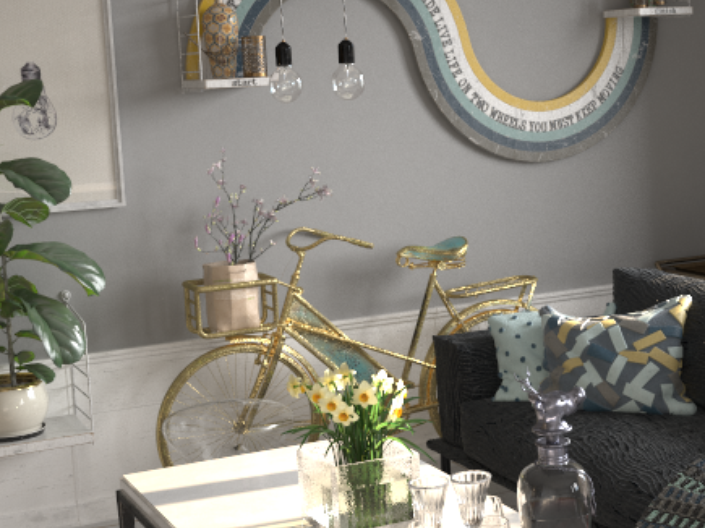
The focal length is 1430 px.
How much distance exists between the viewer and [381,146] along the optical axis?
539cm

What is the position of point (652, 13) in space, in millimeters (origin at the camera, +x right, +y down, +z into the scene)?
(1163, -974, 5474)

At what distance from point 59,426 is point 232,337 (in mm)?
639

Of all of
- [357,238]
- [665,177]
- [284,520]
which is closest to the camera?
[284,520]

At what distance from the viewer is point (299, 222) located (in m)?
5.30

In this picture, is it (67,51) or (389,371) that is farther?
(389,371)

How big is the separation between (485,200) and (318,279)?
75 centimetres

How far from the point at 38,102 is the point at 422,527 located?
2.61m

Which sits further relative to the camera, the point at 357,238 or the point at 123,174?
the point at 357,238

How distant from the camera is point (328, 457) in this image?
336 centimetres

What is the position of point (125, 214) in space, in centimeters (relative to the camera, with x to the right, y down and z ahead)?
(-78, -17, 506)

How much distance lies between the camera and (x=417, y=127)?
544 centimetres

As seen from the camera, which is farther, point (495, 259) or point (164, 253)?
point (495, 259)

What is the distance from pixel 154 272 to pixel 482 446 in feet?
4.38

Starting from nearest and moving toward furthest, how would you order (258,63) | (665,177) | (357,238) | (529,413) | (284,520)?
(284,520)
(529,413)
(258,63)
(357,238)
(665,177)

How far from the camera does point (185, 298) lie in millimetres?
5037

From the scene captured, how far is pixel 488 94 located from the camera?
5.50 meters

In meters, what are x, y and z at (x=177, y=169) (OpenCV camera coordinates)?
(-0.61, -0.33, 5.11)

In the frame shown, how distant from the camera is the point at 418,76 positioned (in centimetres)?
542

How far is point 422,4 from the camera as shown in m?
5.35

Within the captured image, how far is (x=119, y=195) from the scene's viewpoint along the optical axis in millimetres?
5018

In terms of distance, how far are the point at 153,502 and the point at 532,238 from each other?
2525 millimetres

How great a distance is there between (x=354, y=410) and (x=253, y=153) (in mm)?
2099
